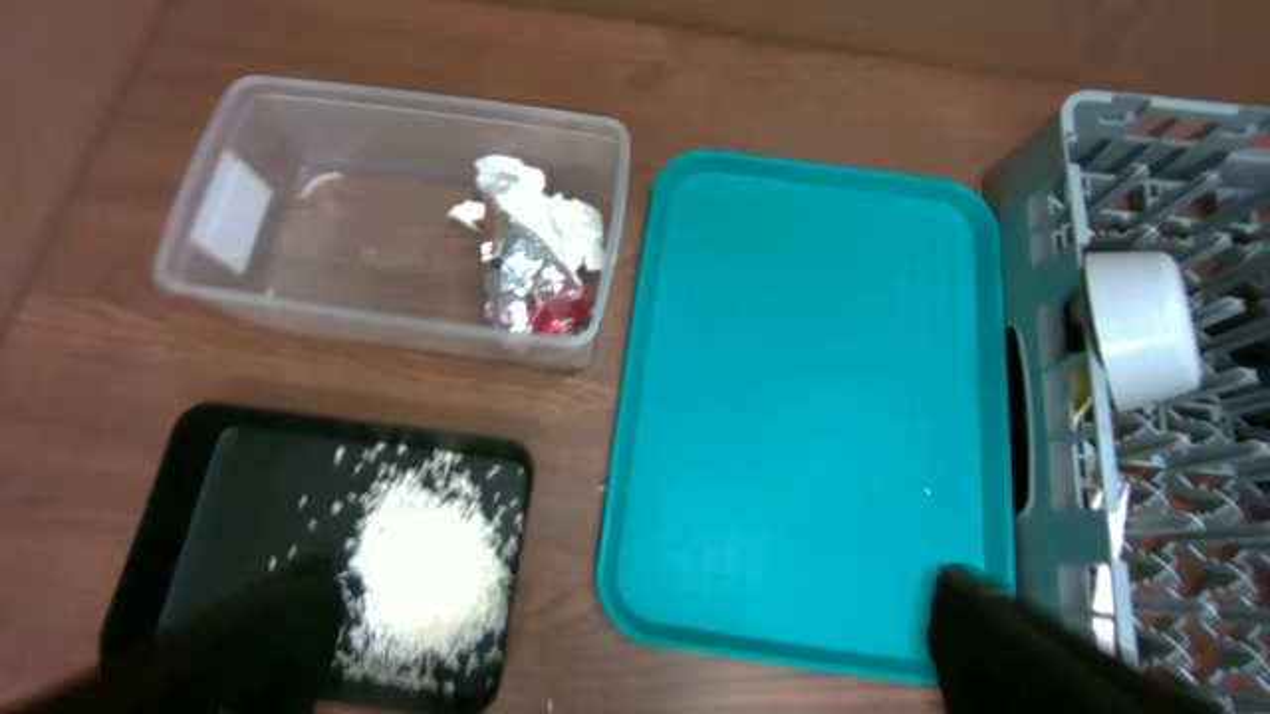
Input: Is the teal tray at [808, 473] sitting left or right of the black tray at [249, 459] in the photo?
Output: right
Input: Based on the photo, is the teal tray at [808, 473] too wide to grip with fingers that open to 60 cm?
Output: no
